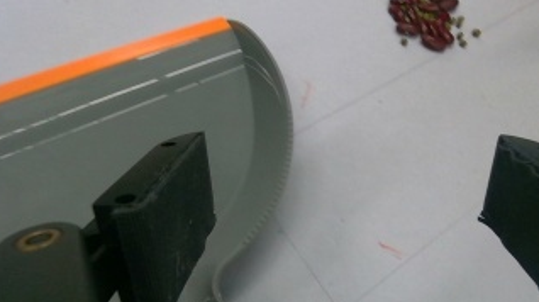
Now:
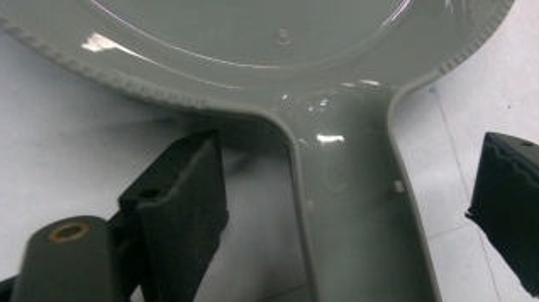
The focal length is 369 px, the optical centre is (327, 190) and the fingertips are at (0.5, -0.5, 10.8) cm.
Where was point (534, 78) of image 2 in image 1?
[356, 192]
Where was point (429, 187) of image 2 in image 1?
out of view
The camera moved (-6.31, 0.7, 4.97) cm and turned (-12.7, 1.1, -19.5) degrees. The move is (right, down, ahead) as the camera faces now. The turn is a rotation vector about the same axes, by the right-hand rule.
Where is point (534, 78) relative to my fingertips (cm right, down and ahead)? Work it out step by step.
Match in image 1: (356, 192)
Lens distortion: small
Corrected for the turn = (356, 192) rotated by (12.7, -1.1, 19.5) degrees = (361, 119)
Parallax in x = 361 − 534 = -173 px
Pixels from centre = 361 − 327 = 34 px
Depth = (focal length × move right − pixels from centre × move ahead) ÷ parallax = (369 × (-6.31) − 34 × 4.97) ÷ (-173) = (-2328.39 − 168.98) ÷ (-173) = -2497.37 ÷ (-173) = 14.4 cm
Right of the camera = (x − centre x) × depth ÷ focal length = (534 − 327) × 14.4 ÷ 369 = 8.1 cm
Down from the camera = (y − centre y) × depth ÷ focal length = (78 − 190) × 14.4 ÷ 369 = -4.4 cm
Offset = (right, down, depth) − fingertips = (8.1, -4.4, 14.4) − (0.5, -0.5, 10.8) = (7.6, -3.9, 3.6) cm
Would the fingertips close on that exact spot? no
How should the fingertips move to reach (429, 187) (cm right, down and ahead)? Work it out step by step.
Match in image 1: out of view, so can't triangulate
Depth by eye ≈ 12.9 cm
Right of the camera = (x − centre x) × depth ÷ focal length = (429 − 327) × 12.9 ÷ 369 = 3.6 cm
Down from the camera = (y − centre y) × depth ÷ focal length = (187 − 190) × 12.9 ÷ 369 = -0.1 cm
Offset = (right, down, depth) − fingertips = (3.6, -0.1, 12.9) − (0.5, -0.5, 10.8) = (3.1, 0.4, 2.1) cm
Would the fingertips close on that exact spot? no
